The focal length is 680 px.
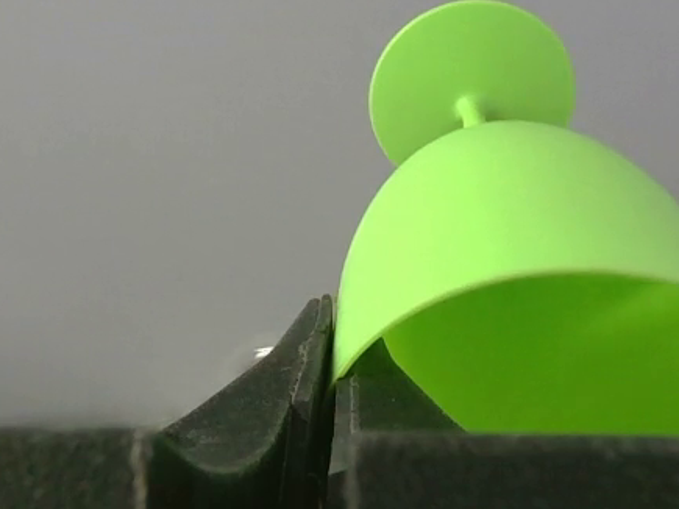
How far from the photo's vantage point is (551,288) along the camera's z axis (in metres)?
0.17

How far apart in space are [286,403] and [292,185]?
60.3 cm

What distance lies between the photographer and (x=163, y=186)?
67.4 centimetres

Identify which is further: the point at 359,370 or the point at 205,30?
the point at 205,30

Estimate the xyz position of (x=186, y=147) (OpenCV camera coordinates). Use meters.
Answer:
(-0.145, -0.102, 0.644)

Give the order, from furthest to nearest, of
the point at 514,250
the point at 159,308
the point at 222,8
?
the point at 159,308, the point at 222,8, the point at 514,250

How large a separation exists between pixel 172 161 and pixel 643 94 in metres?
0.46

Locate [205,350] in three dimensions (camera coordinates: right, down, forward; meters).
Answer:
(-0.166, 0.118, 0.849)

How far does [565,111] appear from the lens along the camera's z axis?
0.791 ft

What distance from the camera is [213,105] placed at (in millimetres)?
614

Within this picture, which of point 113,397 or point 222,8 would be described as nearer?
point 222,8

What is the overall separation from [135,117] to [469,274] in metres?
0.57

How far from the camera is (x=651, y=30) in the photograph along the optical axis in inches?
22.86

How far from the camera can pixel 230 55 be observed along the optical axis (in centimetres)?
57.8

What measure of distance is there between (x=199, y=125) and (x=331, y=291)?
25.9 centimetres

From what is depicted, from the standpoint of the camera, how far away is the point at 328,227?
2.377 ft

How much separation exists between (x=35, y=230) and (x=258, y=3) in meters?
0.34

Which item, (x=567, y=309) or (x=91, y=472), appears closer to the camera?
(x=91, y=472)

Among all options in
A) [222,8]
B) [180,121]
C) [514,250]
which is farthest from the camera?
[180,121]

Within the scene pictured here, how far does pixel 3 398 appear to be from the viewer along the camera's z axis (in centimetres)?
89.0

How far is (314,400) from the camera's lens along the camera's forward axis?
94mm

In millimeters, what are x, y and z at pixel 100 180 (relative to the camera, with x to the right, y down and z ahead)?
(-232, -73, 665)

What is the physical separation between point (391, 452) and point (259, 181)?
654 mm
